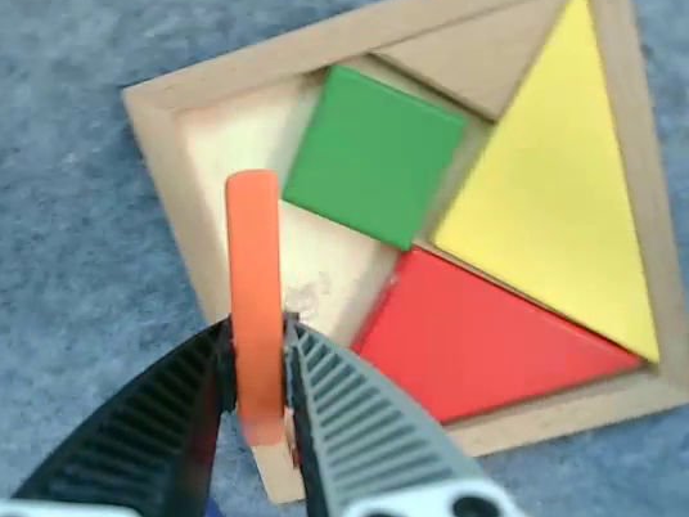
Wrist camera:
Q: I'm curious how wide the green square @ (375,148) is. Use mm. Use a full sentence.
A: The green square @ (375,148) is roughly 35 mm across.
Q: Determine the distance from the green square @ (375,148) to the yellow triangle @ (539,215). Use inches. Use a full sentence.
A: Taking depth into account, the green square @ (375,148) and the yellow triangle @ (539,215) are 1.7 in apart.
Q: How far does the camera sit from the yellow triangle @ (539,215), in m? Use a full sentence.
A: The camera sees the yellow triangle @ (539,215) at a depth of 0.142 m.
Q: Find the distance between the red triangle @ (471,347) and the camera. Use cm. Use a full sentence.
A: Measured from the camera, the red triangle @ (471,347) is 15.1 cm away.
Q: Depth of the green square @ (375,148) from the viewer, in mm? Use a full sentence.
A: In camera coordinates, the green square @ (375,148) has a depth of 140 mm.
